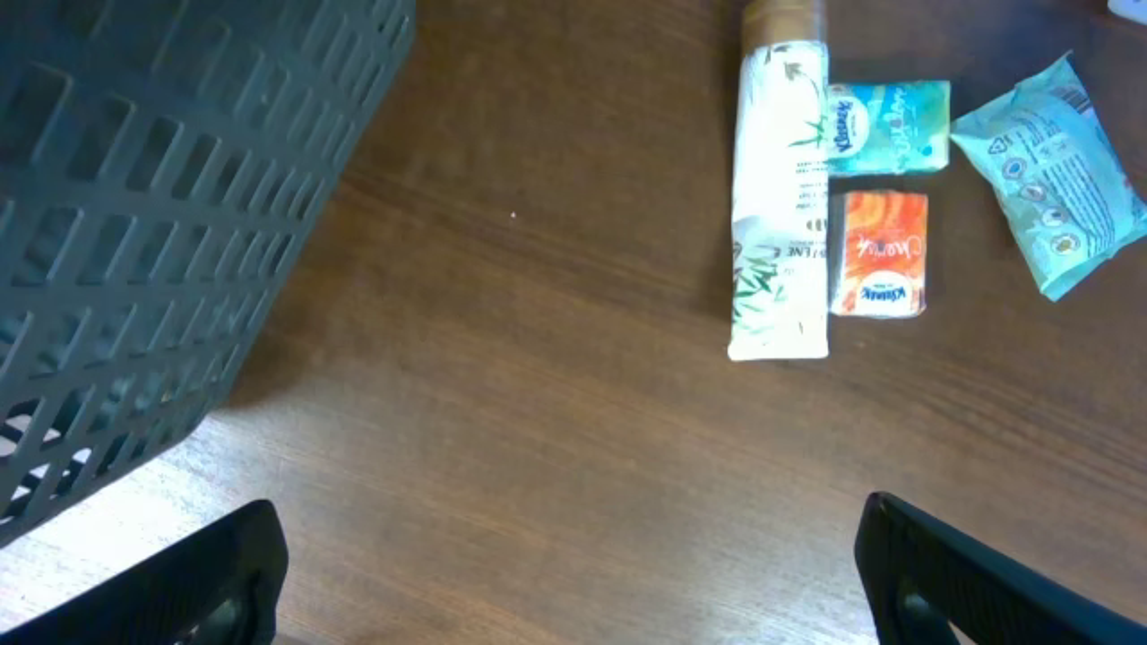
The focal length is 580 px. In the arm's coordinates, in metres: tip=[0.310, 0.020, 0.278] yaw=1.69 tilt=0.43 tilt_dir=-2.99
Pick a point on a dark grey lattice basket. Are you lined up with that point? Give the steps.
Dark grey lattice basket: pixel (189, 106)
Spot straight below the gripper: (580, 363)
Offset right in the picture ≈ -0.135 m
Offset up in the picture ≈ 0.105 m
Picture right, in the arm's axes = (cos(yaw), sin(yaw)) = (cos(1.69), sin(1.69)) = (-0.119, 0.993)
Picture up, in the arm's axes = (-sin(yaw), cos(yaw)) = (-0.993, -0.119)
Move = offset right * picture right + offset up * picture up = -0.135 * (-0.119, 0.993) + 0.105 * (-0.993, -0.119) = (-0.088, -0.147) m
New position = tip + move = (0.310, 0.020) + (-0.088, -0.147) = (0.222, -0.127) m
Length of the move = sqrt((-0.088)^2 + (-0.147)^2) = 0.171 m
Lined up (within 0.02 m)? 0.171 >= 0.02, so no
